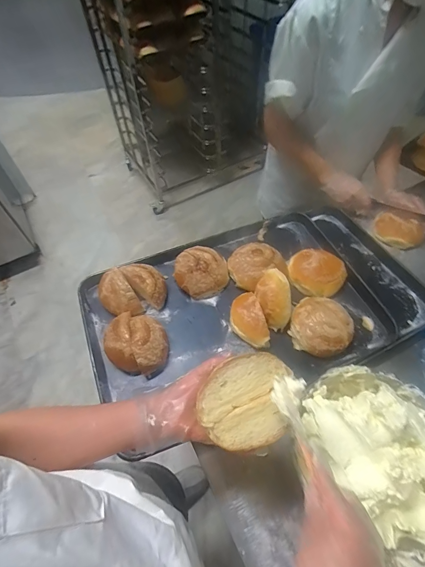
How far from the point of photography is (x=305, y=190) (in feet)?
3.028

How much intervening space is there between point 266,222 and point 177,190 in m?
1.353

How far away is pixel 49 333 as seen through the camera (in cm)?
155.8

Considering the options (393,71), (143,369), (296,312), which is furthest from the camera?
(393,71)

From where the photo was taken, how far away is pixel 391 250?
0.793 metres

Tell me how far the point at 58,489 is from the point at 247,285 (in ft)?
1.724

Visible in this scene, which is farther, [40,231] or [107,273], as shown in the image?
[40,231]

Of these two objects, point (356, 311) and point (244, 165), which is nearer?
point (356, 311)

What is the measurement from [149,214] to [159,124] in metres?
0.594

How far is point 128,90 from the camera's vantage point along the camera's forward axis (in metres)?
1.668

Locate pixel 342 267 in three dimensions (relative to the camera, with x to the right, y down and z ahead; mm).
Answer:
(291, -35, 689)

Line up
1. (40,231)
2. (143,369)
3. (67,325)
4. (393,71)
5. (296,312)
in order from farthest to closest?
(40,231)
(67,325)
(393,71)
(296,312)
(143,369)

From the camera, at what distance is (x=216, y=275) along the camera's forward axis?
68.8 cm

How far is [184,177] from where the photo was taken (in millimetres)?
1989

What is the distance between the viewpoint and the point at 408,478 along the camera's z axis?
1.427ft

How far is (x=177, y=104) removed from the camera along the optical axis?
1628 mm

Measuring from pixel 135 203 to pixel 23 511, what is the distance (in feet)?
6.776

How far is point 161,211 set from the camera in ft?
6.807

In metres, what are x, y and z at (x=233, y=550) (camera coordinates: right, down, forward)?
(0.072, 0.936, 1.081)

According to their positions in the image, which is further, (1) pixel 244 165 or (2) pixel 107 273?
(1) pixel 244 165

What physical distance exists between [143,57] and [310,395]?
4.961 ft

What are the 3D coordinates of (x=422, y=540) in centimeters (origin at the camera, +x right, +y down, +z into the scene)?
(31.0, 37.9, 45.5)

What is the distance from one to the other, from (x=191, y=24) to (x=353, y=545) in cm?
166.8
